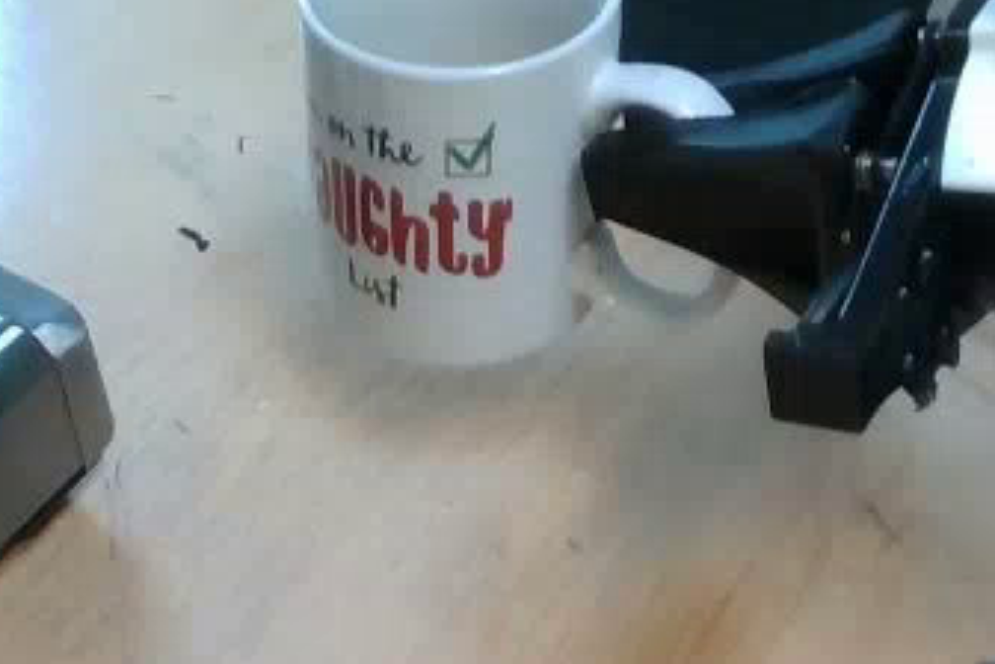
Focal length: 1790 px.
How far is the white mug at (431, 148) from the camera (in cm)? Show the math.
Actual span ≈ 9.6 cm
Endpoints: (323, 230), (621, 5)
Span in the image = √((621 − 323)² + (230 − 5)²) = 373 px
Depth = focal length × actual span ÷ span in the image = 1790 × 9.6 ÷ 373 = 46.1 cm
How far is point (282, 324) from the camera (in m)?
0.554
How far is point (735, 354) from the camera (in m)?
0.572
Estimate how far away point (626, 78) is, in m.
0.432
